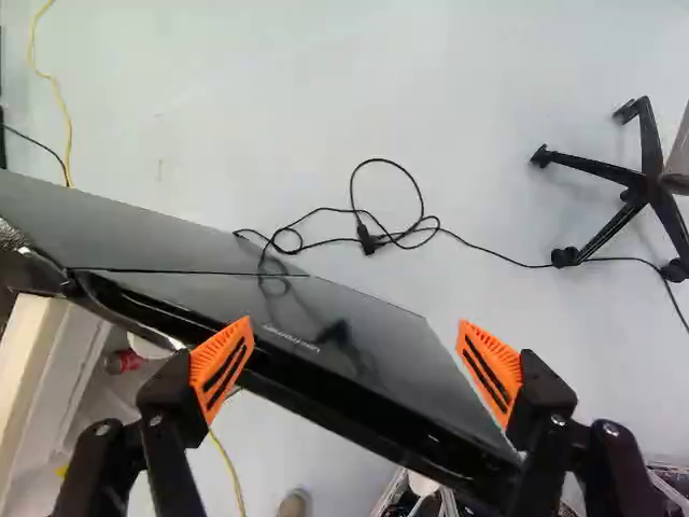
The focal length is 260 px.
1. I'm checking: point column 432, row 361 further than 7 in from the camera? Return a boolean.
true
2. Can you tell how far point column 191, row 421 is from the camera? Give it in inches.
~4.5 in
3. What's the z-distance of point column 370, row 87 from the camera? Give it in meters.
~1.049 m
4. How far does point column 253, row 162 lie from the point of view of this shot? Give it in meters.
~1.125 m
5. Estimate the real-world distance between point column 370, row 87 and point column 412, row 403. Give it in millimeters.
~1190 mm
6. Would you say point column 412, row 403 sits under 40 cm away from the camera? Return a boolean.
true
